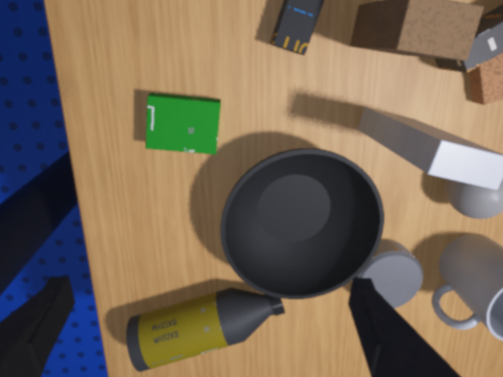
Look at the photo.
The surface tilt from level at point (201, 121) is 0°.
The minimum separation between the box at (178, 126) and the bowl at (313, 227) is 0.037 meters.
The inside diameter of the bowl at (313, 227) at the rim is 0.169 meters.
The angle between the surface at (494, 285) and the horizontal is 89°.
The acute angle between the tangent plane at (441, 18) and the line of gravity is 90°.
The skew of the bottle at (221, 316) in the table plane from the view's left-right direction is 16°.
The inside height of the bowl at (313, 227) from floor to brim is 0.051 meters.
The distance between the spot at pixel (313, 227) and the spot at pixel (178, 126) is 0.207 meters.
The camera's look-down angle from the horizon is 68°.
